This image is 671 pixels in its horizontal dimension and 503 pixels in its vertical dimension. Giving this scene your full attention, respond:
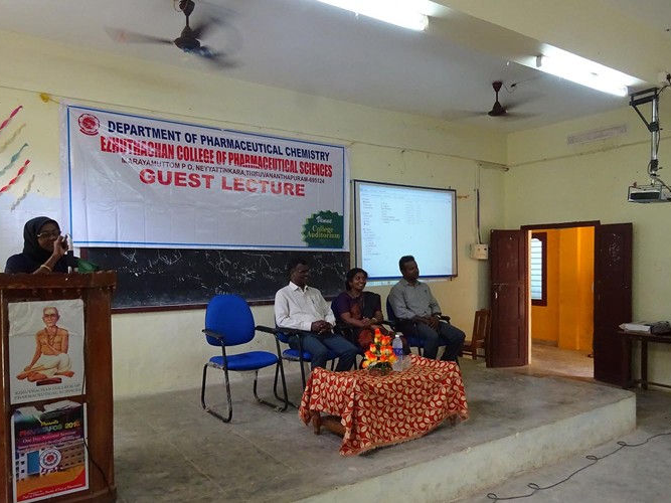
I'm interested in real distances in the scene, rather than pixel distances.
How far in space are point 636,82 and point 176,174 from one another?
374 cm

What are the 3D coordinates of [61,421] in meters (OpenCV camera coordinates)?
(-1.17, 0.72, 2.12)

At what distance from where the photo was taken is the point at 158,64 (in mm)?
4273

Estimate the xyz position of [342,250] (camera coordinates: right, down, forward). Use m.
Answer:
(0.07, -0.01, 5.34)

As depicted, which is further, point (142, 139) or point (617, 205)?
point (617, 205)

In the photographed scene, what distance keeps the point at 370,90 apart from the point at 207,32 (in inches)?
73.2

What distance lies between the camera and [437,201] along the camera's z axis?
615cm

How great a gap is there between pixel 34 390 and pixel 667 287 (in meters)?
5.77

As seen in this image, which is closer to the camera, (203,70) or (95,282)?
(95,282)

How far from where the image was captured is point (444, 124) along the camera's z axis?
20.5 feet

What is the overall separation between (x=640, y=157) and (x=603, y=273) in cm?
132

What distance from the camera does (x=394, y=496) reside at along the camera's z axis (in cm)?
261

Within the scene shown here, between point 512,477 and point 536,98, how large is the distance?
383 centimetres

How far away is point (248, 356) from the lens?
3.64 metres

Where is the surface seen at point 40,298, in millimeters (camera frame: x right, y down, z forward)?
(-1240, 197, 2088)

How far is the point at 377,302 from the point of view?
4661 mm

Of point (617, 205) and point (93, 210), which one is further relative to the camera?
point (617, 205)

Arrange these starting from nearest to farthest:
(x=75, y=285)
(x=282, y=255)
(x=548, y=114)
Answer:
1. (x=75, y=285)
2. (x=282, y=255)
3. (x=548, y=114)

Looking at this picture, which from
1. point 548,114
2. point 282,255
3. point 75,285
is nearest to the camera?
point 75,285

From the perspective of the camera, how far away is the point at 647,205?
553 centimetres

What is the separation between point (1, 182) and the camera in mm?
3639

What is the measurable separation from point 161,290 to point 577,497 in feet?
11.0

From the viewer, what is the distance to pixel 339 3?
2638 mm
